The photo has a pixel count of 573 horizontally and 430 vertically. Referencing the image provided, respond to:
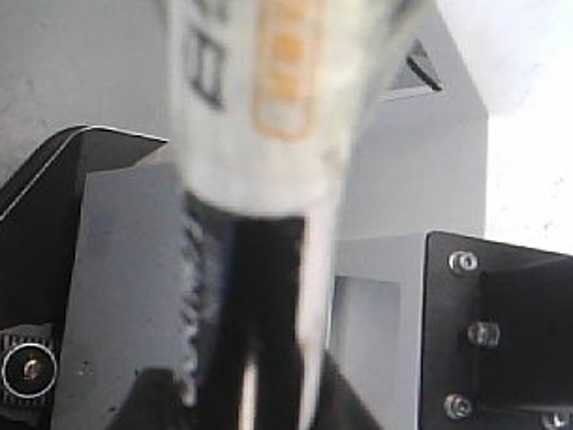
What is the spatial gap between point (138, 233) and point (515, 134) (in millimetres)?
377

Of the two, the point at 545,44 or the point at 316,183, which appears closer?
the point at 316,183

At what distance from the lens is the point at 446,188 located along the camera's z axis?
19.38 inches

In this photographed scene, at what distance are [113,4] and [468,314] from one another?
870 mm

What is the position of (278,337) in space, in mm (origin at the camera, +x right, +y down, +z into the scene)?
(-1, 12, 90)

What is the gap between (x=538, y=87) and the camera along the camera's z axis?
480mm

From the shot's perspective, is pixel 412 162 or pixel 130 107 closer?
pixel 412 162

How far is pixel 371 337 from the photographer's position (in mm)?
501

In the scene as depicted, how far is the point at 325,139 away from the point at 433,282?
0.252 meters

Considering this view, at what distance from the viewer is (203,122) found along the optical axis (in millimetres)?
72

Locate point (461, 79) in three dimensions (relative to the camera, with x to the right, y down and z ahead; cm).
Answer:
(8.8, -6.8, 47.0)

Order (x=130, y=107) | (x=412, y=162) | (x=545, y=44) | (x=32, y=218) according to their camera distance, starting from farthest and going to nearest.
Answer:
(x=130, y=107), (x=32, y=218), (x=412, y=162), (x=545, y=44)

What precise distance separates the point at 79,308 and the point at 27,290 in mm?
91

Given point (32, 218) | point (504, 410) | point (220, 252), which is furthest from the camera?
point (32, 218)

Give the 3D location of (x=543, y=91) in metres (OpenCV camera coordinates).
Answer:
(0.132, -0.064, 0.483)

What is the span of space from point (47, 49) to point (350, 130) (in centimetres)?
103.0

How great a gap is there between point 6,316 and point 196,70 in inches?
33.82

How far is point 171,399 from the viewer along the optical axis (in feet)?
0.344

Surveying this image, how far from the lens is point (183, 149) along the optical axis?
7.6 centimetres

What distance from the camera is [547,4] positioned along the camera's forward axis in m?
0.463

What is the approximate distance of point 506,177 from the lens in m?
0.475

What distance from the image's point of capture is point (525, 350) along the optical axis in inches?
11.97
